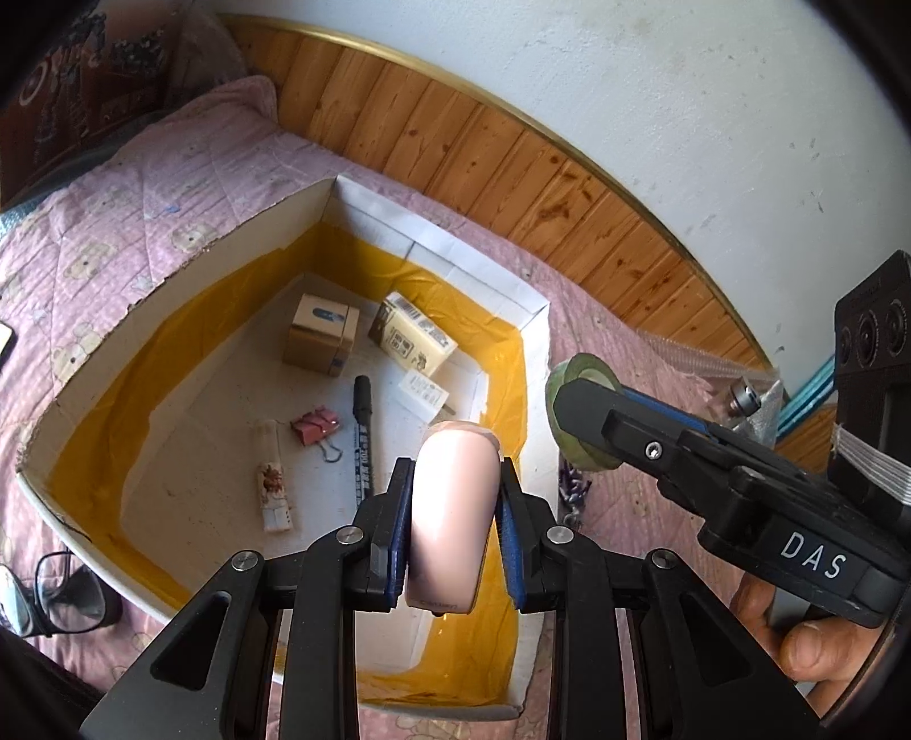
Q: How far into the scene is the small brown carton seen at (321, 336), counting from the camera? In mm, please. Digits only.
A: 248
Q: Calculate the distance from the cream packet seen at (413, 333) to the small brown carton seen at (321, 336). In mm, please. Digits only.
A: 80
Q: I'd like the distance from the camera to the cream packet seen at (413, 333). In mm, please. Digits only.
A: 296
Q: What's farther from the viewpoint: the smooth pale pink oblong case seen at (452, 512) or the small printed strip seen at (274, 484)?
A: small printed strip
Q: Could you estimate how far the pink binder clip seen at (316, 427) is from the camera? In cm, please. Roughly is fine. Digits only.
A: 24
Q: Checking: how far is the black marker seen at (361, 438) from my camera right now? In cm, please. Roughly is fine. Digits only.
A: 25
